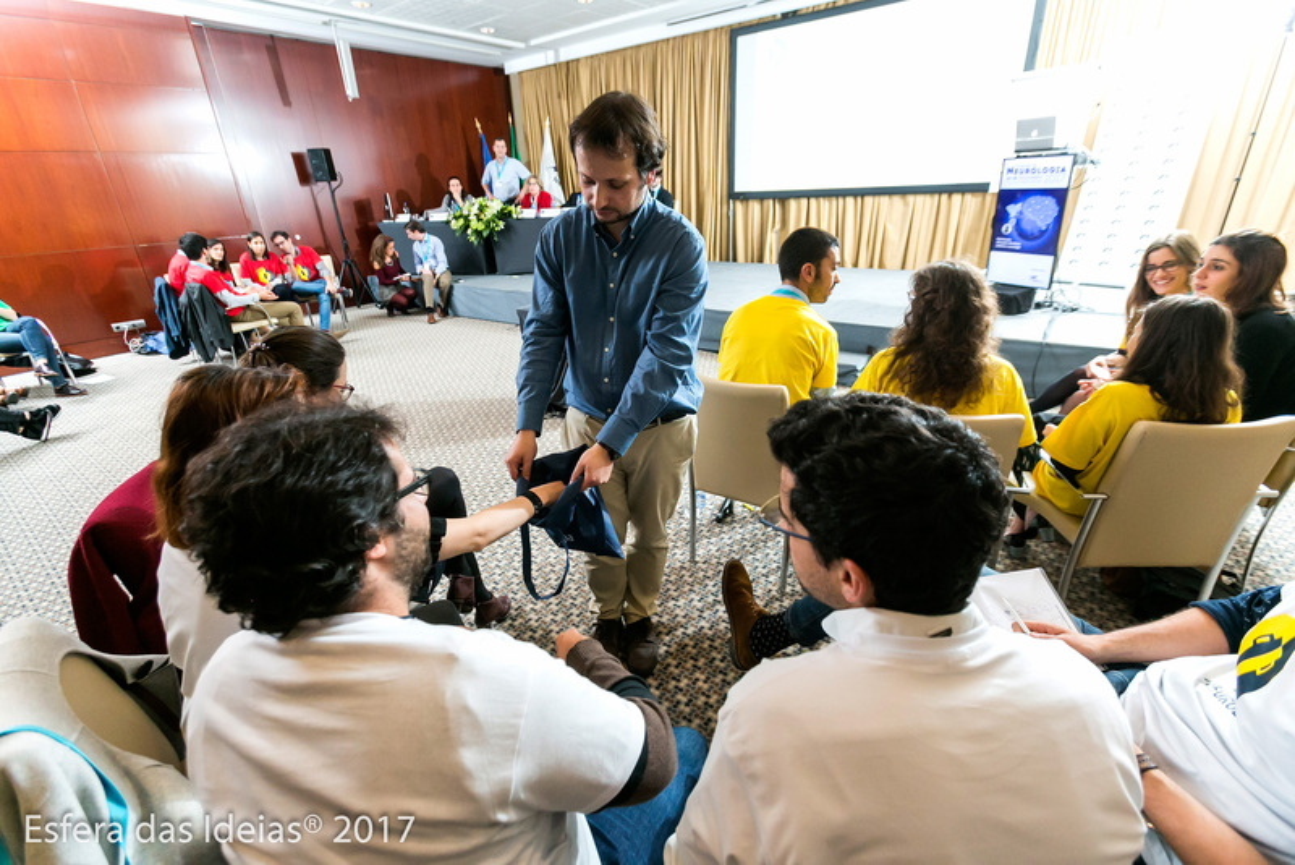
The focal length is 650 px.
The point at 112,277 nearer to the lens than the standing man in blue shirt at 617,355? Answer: No.
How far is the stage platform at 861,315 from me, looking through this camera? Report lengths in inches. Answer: It's roughly 188.1 inches from the lens.
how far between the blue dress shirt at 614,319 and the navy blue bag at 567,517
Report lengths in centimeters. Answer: Close to 56.4 centimeters.
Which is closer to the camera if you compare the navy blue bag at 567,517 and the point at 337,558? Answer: Should be the point at 337,558.
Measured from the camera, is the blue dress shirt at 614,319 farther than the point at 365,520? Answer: Yes.
